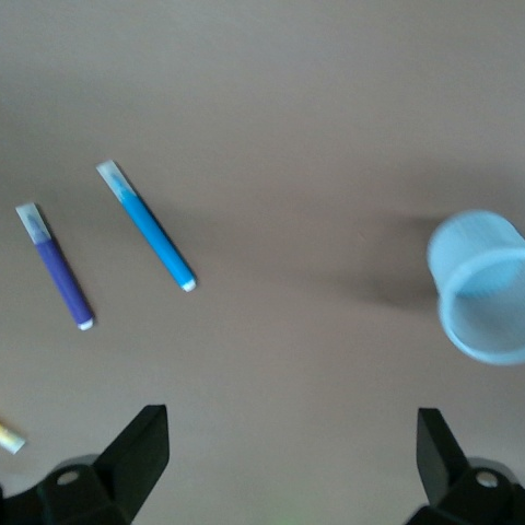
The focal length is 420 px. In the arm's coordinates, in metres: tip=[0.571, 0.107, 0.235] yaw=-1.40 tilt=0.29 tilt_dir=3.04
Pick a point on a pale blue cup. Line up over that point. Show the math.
Pale blue cup: at (509, 300)
Where the gripper would land: (330, 231)
Offset right in the image: about 0.157 m
Offset up in the image: about -0.053 m
Image right, in the arm's axes = (cos(yaw), sin(yaw)) = (cos(-1.40), sin(-1.40)) = (0.170, -0.985)
Image up, in the arm's axes = (-sin(yaw), cos(yaw)) = (0.985, 0.170)
Move = offset right * image right + offset up * image up = 0.157 * (0.170, -0.985) + (-0.053) * (0.985, 0.170) = (-0.026, -0.164) m
Goal = tip + move = (0.571, 0.107) + (-0.026, -0.164) = (0.545, -0.057) m
Length of the move = sqrt((-0.026)^2 + (-0.164)^2) = 0.166 m
Lined up before the move (within 0.02 m)? 0.166 >= 0.02, so no
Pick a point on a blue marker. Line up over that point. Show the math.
Blue marker: at (109, 172)
Where the gripper would land: (330, 231)
Offset right in the image: about -0.195 m
Offset up in the image: about 0.052 m
Image right, in the arm's axes = (cos(yaw), sin(yaw)) = (cos(-1.40), sin(-1.40)) = (0.170, -0.985)
Image up, in the arm's axes = (-sin(yaw), cos(yaw)) = (0.985, 0.170)
Move = offset right * image right + offset up * image up = -0.195 * (0.170, -0.985) + 0.052 * (0.985, 0.170) = (0.018, 0.201) m
Goal = tip + move = (0.571, 0.107) + (0.018, 0.201) = (0.589, 0.308) m
Length of the move = sqrt(0.018^2 + 0.201^2) = 0.202 m
Lined up before the move (within 0.02 m)? 0.202 >= 0.02, so no
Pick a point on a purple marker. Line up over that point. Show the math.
Purple marker: at (36, 229)
Where the gripper would land: (330, 231)
Offset right in the image: about -0.276 m
Offset up in the image: about 0.000 m
Image right, in the arm's axes = (cos(yaw), sin(yaw)) = (cos(-1.40), sin(-1.40)) = (0.170, -0.985)
Image up, in the arm's axes = (-sin(yaw), cos(yaw)) = (0.985, 0.170)
Move = offset right * image right + offset up * image up = -0.276 * (0.170, -0.985) + 0.000 * (0.985, 0.170) = (-0.047, 0.272) m
Goal = tip + move = (0.571, 0.107) + (-0.047, 0.272) = (0.524, 0.379) m
Length of the move = sqrt((-0.047)^2 + 0.272^2) = 0.276 m
Lined up before the move (within 0.02 m)? 0.276 >= 0.02, so no
